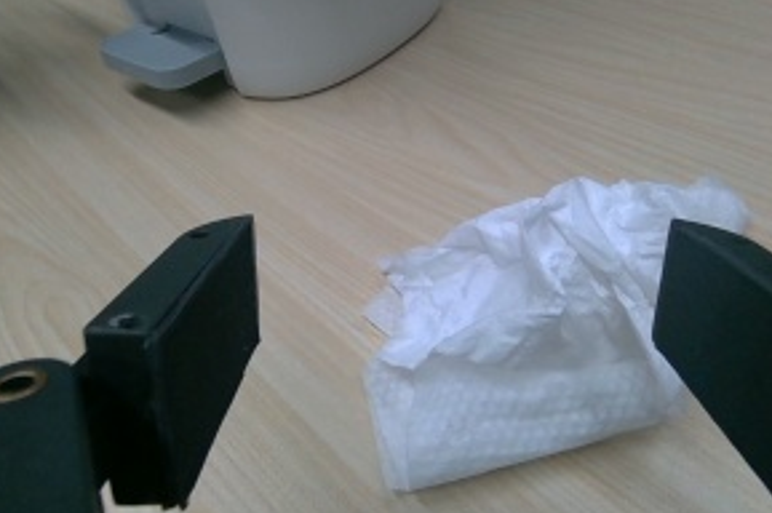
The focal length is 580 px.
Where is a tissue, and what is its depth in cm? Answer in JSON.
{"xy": [530, 329], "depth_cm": 15.8}
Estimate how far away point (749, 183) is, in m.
0.246
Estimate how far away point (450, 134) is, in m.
0.282
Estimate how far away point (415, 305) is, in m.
0.192
